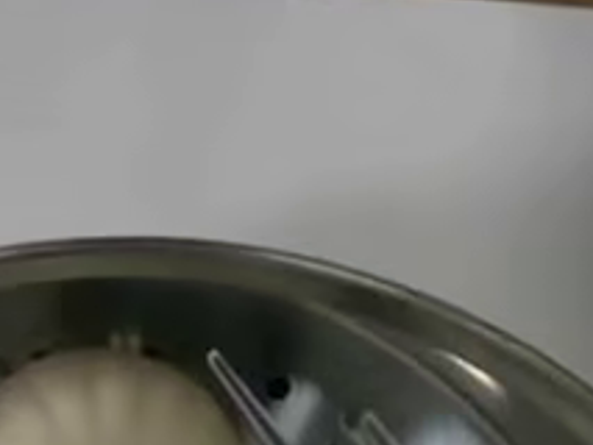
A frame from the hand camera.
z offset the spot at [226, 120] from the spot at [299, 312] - 0.16 m
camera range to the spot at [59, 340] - 0.23 m
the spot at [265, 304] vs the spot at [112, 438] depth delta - 0.05 m
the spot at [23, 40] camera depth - 0.38 m
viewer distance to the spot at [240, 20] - 0.40 m
